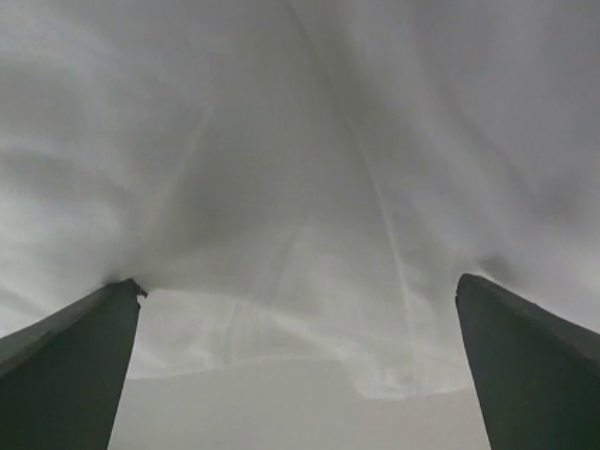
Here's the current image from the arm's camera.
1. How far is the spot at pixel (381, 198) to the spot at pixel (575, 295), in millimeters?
78 millimeters
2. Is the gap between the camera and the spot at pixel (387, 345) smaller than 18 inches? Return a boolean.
true
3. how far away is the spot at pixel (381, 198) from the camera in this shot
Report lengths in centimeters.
14.1 centimeters
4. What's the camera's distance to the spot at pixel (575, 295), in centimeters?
17.2 centimeters
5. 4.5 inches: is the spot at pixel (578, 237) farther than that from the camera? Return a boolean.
true
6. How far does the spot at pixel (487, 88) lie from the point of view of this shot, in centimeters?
12.2 centimeters
